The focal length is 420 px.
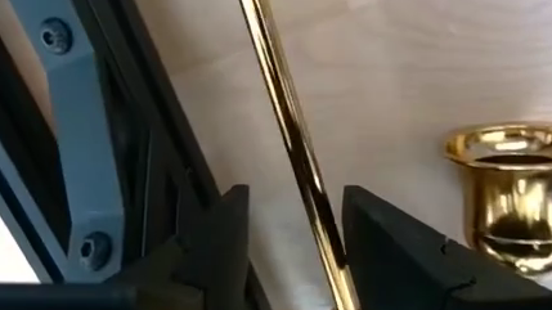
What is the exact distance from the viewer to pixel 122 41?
11.1 centimetres

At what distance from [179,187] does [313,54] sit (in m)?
0.055

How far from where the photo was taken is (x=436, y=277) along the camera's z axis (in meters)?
0.064

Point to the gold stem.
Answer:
(327, 261)

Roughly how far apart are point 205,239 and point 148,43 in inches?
2.84

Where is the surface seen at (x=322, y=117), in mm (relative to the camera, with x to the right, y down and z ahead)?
(13, -11, 122)

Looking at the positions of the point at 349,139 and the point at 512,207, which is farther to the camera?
the point at 349,139

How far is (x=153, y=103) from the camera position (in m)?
0.118

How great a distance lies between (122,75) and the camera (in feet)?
0.363

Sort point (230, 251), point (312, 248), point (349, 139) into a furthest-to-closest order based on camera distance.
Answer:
point (312, 248), point (349, 139), point (230, 251)

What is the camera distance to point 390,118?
0.118 meters

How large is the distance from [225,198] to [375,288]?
36 mm

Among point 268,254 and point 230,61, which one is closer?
point 230,61

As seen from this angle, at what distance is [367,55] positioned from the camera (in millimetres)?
112

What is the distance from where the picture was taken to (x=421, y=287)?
6.7 cm

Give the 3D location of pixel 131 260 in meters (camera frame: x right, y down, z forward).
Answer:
(-0.039, 0.028, 0.111)

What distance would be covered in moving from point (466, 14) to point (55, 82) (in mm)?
108

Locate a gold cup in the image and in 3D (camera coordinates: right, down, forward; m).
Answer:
[523, 197], at (0.058, 0.010, 0.101)

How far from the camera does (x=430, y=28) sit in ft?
0.347
